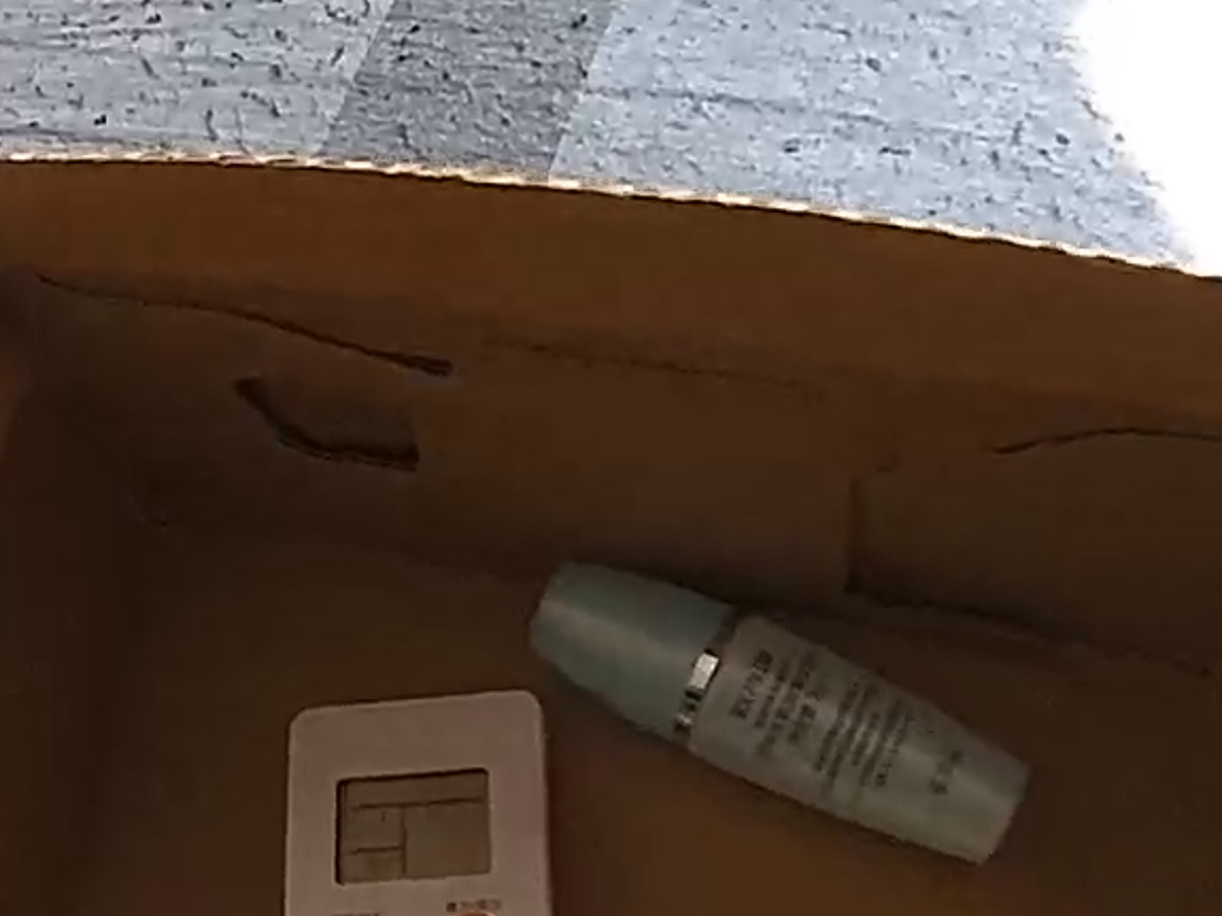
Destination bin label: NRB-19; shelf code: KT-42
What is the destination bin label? The destination bin label is NRB-19.
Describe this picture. A dim view into a brown cardboard box holding two items, with a speckled grey floor visible beyond its edge.
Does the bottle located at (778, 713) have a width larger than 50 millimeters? no
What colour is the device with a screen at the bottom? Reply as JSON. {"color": "white"}
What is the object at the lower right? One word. Bottle
